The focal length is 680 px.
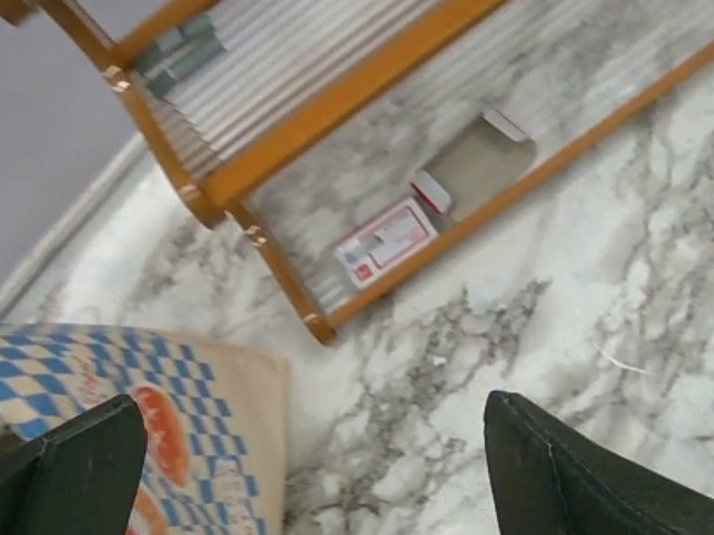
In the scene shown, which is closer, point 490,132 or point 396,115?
point 490,132

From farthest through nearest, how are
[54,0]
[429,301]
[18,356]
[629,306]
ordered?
[429,301]
[629,306]
[54,0]
[18,356]

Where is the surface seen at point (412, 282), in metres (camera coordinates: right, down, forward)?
(0.040, 0.011, 0.489)

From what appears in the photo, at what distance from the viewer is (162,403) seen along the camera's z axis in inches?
12.63

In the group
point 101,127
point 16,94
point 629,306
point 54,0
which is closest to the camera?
point 54,0

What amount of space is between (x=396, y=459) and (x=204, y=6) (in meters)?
0.309

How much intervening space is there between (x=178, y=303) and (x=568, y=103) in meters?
0.332

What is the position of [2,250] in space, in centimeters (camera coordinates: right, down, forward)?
(-30.6, -1.4, 58.3)

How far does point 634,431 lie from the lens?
41.4cm

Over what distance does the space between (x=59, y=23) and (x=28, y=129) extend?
0.206 m

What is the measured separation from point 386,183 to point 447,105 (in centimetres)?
7.6

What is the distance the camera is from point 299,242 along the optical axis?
20.70 inches

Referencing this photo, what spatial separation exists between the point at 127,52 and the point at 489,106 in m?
0.259

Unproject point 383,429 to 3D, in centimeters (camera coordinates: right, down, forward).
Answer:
(1.8, 11.1, 45.8)

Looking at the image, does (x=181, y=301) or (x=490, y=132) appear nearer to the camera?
(x=490, y=132)

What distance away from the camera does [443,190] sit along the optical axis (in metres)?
0.480

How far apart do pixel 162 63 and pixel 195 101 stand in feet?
0.111

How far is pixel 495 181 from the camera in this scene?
19.31 inches

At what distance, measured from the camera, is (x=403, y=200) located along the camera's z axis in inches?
19.16

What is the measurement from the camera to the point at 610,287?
0.449 m

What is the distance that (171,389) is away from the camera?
0.341 m

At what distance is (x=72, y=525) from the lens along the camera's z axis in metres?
0.105

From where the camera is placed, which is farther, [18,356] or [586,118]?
[586,118]
